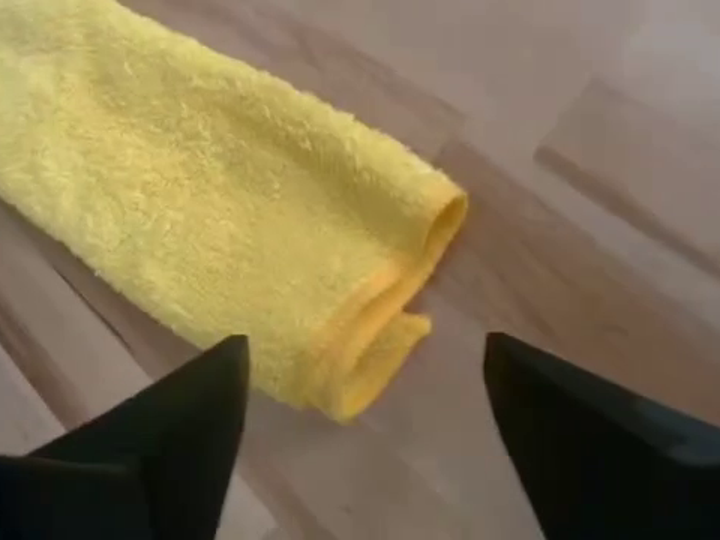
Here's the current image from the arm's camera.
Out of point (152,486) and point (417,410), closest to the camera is point (152,486).
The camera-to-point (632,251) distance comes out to 0.122 metres.
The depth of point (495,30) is 0.133 metres.
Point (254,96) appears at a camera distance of 0.145 metres.
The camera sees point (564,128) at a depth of 0.127 metres.
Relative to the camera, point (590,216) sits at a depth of 0.124 metres.
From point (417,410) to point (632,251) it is 0.067 metres.
